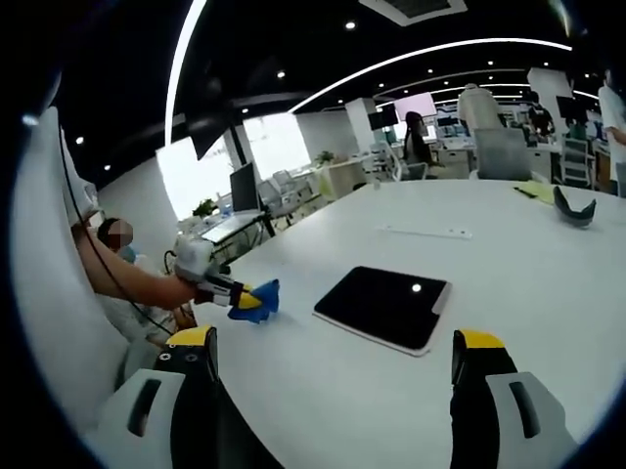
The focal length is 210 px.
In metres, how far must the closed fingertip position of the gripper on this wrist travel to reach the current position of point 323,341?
0.211

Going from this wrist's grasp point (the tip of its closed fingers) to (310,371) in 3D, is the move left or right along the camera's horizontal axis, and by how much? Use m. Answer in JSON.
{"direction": "left", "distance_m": 0.035}

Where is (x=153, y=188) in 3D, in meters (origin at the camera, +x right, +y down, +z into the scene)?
(-3.363, -0.989, 2.846)

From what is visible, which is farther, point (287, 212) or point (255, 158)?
point (255, 158)

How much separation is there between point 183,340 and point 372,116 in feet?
14.226

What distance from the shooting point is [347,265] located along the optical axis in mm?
498

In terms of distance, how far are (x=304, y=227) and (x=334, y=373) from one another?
0.686 metres

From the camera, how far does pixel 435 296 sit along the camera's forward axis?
30.5 cm

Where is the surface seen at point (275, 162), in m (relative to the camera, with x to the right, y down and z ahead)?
(-1.235, -1.847, 4.636)

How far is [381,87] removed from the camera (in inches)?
176.31

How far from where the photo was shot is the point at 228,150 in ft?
12.333

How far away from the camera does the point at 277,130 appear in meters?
4.562

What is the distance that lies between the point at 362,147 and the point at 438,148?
137.73 inches

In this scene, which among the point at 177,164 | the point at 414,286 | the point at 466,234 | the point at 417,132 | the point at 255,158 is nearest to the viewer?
the point at 414,286

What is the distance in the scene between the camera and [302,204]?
12.699 feet

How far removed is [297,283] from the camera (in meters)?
0.490

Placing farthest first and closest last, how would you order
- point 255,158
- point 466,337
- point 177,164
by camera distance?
point 255,158
point 177,164
point 466,337

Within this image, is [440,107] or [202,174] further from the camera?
[440,107]

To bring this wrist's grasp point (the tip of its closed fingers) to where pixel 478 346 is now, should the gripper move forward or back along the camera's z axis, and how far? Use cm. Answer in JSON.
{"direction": "back", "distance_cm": 5.9}

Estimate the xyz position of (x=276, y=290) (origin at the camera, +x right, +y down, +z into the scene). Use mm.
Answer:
(-94, 98, 372)

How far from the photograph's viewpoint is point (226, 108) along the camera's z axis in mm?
646

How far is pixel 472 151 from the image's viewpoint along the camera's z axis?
6.309 feet

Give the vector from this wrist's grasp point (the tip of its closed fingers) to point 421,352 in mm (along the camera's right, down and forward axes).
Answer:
(116, 98, 98)

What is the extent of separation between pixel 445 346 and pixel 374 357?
0.337 feet

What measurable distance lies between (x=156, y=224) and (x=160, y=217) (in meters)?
0.170

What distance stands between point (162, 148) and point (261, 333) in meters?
4.472

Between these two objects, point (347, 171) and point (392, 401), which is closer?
point (392, 401)
